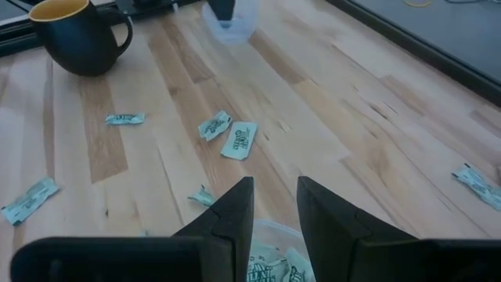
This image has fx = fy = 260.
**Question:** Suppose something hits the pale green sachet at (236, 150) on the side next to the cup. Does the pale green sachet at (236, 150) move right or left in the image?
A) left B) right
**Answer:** B) right

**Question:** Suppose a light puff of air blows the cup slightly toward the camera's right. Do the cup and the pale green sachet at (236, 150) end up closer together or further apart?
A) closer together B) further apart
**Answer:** A) closer together

